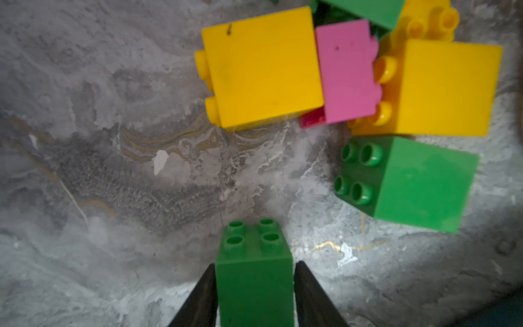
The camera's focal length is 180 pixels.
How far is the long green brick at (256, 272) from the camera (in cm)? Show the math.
Real size ≈ 3.1 cm
Edges: (216, 274), (292, 272)
Apparent size = √((292 - 216)² + (274 - 272)²) = 76 px
Distance = focal length · real size / apparent size = 180 · 3.1 / 76 = 7.3 cm
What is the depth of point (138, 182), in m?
0.098
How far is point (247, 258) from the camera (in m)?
0.074
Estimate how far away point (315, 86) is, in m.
0.067
